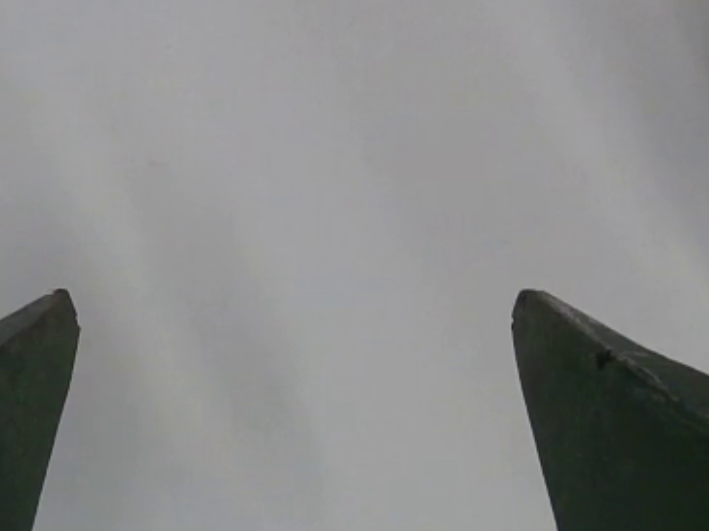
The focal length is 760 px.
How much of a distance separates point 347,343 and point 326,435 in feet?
0.126

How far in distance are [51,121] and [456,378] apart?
0.204 metres

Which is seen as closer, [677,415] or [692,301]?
[677,415]

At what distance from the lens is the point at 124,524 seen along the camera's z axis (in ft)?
0.923

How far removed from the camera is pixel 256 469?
11.83 inches

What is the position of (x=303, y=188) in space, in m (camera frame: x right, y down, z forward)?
(-0.023, -0.034, 0.332)

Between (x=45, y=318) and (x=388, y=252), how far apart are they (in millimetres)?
219

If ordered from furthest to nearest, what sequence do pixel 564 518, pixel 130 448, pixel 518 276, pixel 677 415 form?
pixel 518 276 > pixel 130 448 > pixel 564 518 > pixel 677 415

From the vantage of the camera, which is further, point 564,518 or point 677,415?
point 564,518

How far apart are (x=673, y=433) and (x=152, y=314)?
240 millimetres

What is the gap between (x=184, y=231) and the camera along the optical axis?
1.021 ft

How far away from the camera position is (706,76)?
1.380 ft

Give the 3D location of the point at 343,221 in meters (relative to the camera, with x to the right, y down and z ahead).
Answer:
(-0.005, -0.019, 0.334)

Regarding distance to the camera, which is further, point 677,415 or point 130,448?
point 130,448

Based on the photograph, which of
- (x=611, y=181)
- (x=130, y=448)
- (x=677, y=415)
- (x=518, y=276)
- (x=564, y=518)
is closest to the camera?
(x=677, y=415)

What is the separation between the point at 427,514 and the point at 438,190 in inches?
5.55

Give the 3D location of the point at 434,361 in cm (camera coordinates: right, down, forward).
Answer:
(3.4, 4.1, 33.4)

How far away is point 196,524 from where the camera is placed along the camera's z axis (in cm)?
28.9

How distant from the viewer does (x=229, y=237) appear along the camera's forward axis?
12.46 inches

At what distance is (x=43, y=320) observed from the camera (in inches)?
5.08

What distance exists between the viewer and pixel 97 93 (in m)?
0.312

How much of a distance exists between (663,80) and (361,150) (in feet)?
0.594

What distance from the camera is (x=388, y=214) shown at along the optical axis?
0.342 metres
